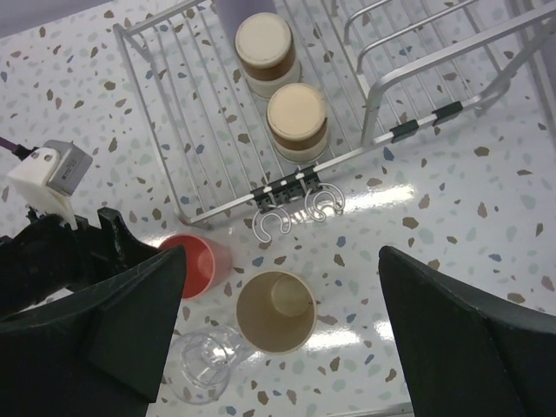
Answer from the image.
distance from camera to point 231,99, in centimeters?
52.3 centimeters or so.
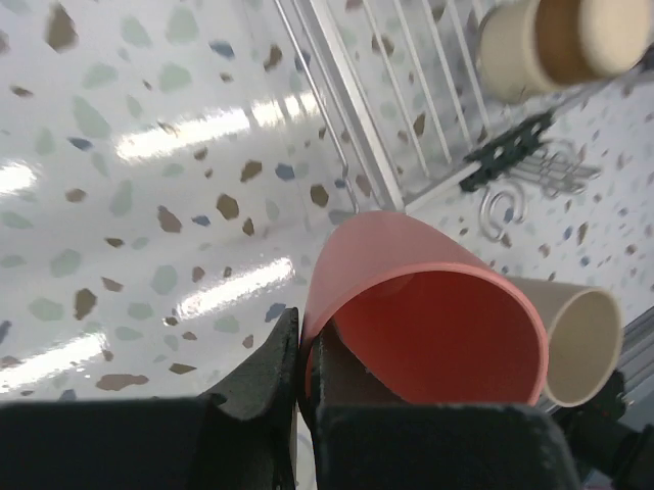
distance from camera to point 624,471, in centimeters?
41.4 centimeters or so.
